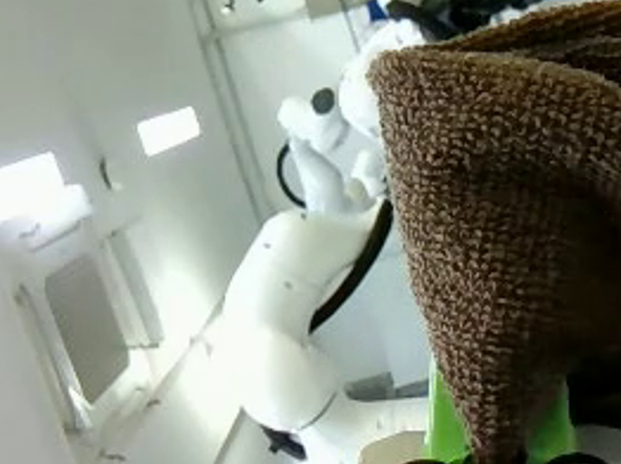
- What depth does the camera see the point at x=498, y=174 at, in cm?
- 10.7cm
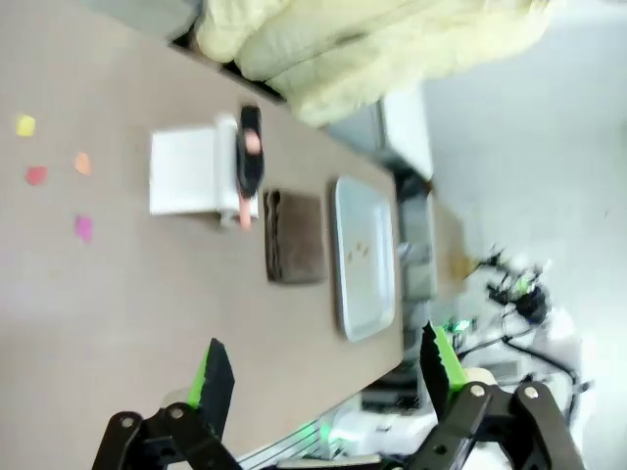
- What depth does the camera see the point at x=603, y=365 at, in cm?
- 285.4cm
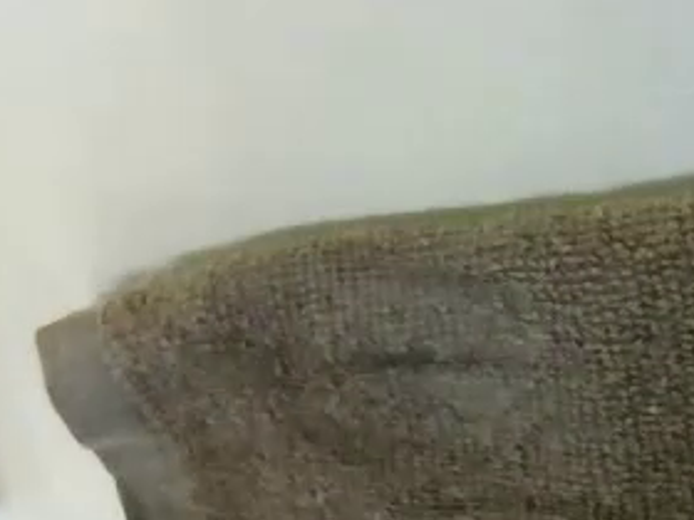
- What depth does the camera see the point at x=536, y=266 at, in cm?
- 11.8cm
